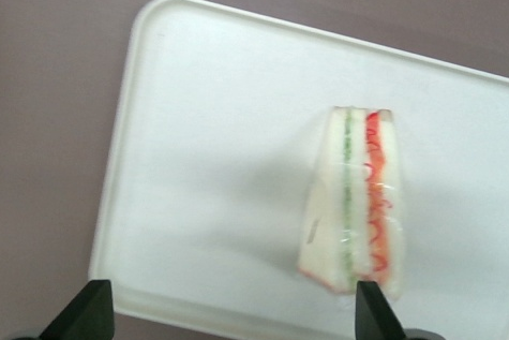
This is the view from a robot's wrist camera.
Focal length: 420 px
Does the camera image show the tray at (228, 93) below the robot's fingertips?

nope

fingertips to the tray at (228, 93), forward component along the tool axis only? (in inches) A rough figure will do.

7

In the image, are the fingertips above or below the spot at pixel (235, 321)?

above

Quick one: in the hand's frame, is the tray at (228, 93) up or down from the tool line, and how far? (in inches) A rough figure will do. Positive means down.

-3

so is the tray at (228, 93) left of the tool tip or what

yep

